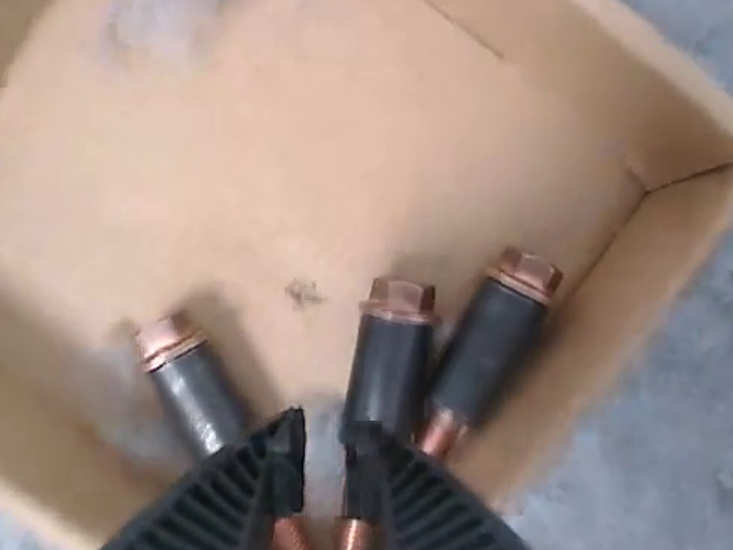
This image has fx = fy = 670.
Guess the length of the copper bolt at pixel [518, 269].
1.5 centimetres
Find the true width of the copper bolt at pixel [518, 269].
1.0 centimetres
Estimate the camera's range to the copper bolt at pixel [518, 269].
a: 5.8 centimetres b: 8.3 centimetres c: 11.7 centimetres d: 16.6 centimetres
d
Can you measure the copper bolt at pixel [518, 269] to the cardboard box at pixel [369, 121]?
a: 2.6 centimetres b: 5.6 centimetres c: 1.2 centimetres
b
